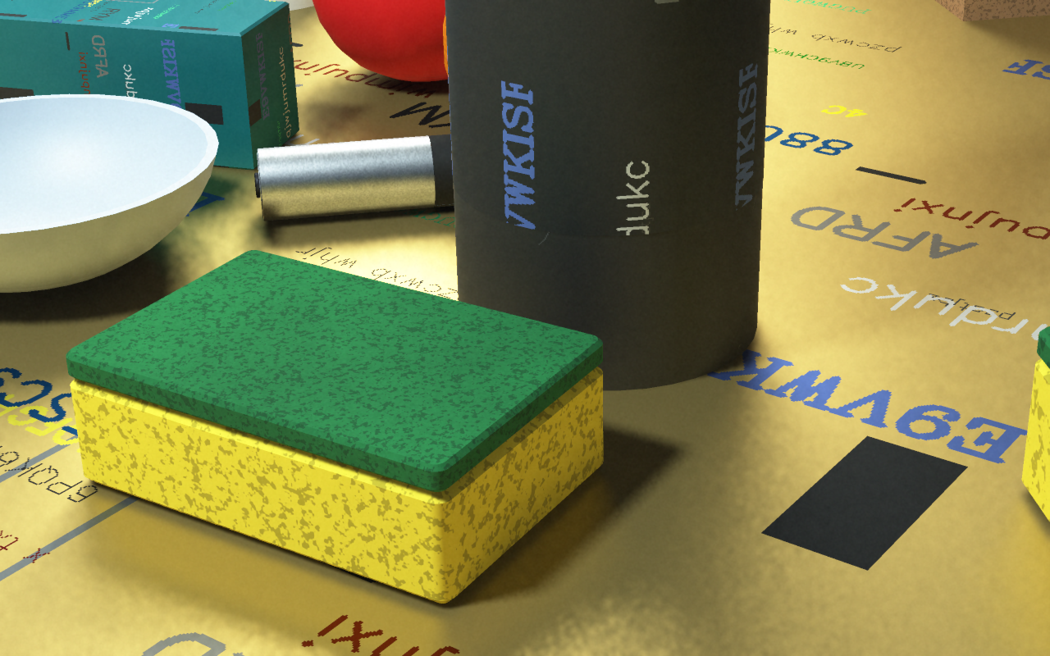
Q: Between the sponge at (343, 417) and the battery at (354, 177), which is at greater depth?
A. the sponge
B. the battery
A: B
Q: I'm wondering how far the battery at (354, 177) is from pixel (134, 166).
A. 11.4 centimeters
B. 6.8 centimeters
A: B
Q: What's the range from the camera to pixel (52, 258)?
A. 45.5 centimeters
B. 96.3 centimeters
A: A
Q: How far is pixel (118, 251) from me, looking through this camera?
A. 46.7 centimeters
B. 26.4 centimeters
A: A
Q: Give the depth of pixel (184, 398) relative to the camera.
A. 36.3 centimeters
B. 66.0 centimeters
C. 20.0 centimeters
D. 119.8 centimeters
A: A
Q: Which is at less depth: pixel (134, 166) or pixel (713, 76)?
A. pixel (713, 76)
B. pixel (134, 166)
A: A
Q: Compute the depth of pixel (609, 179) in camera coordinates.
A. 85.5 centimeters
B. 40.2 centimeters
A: B
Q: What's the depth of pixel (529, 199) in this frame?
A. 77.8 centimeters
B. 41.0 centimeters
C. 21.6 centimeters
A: B
